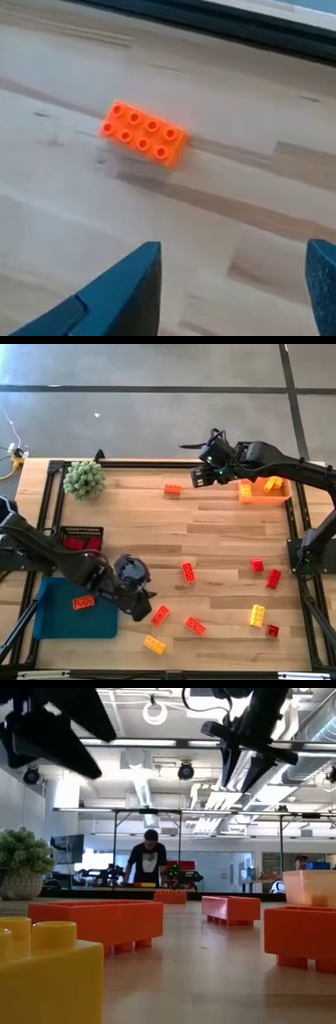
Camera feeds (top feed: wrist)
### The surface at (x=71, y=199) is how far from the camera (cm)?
roughly 35.6 centimeters

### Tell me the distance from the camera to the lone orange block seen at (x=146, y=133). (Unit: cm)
roughly 33.4 centimeters

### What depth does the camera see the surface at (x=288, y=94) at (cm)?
roughly 33.4 centimeters

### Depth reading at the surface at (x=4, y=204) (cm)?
roughly 36.9 centimeters

